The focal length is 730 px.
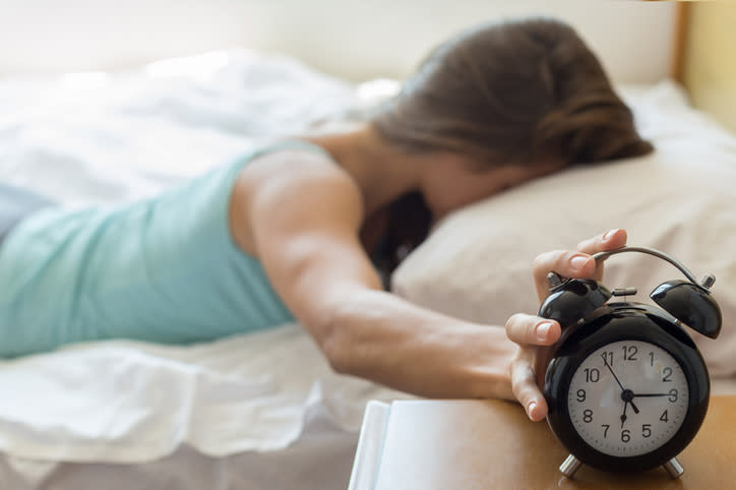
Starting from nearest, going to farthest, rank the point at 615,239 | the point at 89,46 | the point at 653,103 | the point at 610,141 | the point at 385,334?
1. the point at 615,239
2. the point at 385,334
3. the point at 610,141
4. the point at 653,103
5. the point at 89,46

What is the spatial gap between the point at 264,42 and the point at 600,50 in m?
1.06

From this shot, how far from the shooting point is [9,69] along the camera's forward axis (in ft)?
8.27

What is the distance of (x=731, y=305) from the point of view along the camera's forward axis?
0.74 metres

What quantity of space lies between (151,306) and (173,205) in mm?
174

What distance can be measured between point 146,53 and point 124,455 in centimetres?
183

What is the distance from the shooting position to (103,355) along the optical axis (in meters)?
1.04

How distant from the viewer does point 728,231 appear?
31.2 inches

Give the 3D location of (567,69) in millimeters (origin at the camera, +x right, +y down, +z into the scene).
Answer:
(300, -263, 1090)

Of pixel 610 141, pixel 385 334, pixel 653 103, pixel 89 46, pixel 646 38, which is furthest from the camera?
pixel 89 46

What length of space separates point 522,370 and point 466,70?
661 mm

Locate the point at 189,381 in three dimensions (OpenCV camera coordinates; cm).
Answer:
(-24, 18, 96)

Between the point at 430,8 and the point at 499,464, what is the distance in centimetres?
192

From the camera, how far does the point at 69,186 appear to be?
1586 millimetres

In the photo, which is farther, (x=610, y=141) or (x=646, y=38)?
(x=646, y=38)

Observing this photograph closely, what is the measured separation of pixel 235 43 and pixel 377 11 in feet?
1.62

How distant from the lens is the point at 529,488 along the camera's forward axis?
0.49 m

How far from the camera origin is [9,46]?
2480 millimetres

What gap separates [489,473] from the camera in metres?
0.51

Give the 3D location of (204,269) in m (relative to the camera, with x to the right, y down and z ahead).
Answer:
(-0.25, 0.04, 1.13)

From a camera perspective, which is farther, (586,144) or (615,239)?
(586,144)

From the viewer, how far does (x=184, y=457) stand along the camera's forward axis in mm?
917

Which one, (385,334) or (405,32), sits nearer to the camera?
(385,334)
